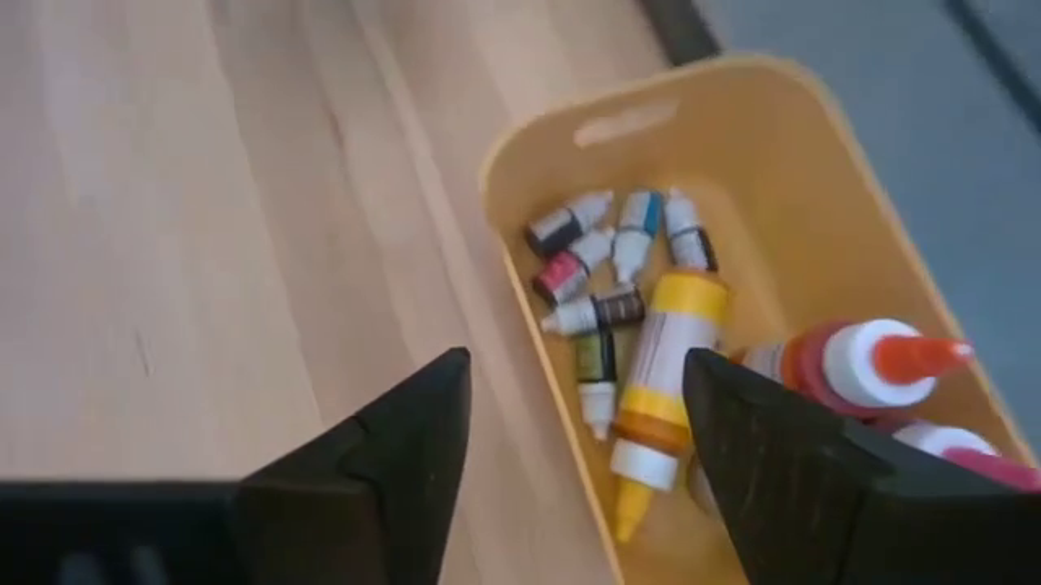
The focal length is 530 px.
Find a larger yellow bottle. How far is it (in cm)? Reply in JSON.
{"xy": [692, 294], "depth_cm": 23.1}
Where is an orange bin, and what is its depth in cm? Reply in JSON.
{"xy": [727, 130], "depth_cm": 24.0}
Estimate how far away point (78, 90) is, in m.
0.29
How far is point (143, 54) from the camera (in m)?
0.30
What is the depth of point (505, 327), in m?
0.26
